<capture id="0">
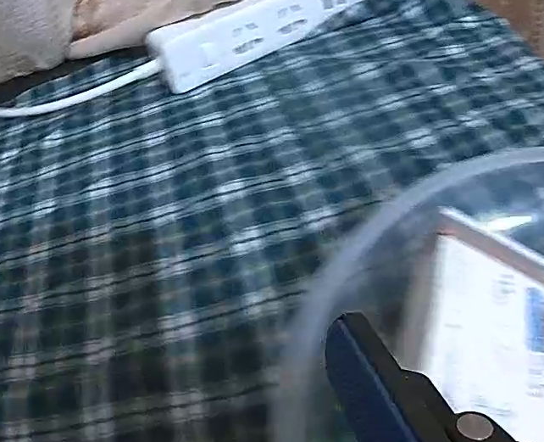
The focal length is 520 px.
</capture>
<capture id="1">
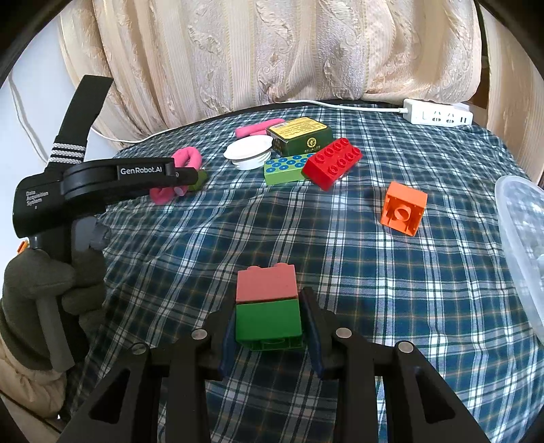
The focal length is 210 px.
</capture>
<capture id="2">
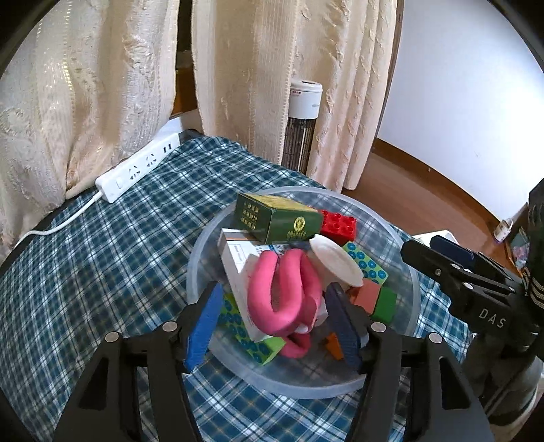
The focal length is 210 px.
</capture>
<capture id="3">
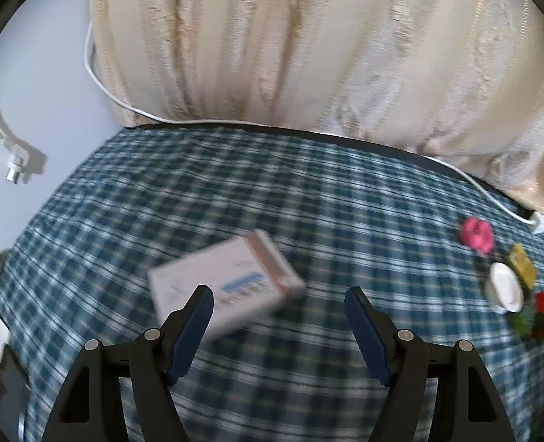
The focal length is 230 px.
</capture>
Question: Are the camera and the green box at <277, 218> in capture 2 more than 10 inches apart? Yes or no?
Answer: no

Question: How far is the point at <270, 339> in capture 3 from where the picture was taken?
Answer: 5.7 inches

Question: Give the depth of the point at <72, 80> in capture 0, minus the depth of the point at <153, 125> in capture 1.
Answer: -4.0 inches

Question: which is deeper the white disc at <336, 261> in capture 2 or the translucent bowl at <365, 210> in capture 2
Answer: the translucent bowl

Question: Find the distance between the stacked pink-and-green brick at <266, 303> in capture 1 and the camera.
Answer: 3.8 inches

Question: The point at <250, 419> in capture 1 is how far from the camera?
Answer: 3.3 inches

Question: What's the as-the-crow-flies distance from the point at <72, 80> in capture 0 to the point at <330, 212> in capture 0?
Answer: 10.9 inches

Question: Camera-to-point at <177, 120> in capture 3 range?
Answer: 15.3 inches

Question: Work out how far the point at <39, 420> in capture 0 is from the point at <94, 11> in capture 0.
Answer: 13.2 inches

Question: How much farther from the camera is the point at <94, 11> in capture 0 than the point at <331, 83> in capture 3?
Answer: 3.9 inches

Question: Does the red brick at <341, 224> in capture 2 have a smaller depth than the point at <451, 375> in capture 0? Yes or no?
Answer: no

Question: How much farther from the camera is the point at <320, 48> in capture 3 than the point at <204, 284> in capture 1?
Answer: 4.1 inches

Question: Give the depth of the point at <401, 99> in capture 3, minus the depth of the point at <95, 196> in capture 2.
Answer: 1.8 inches

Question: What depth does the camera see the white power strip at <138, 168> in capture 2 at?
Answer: 11.7 inches

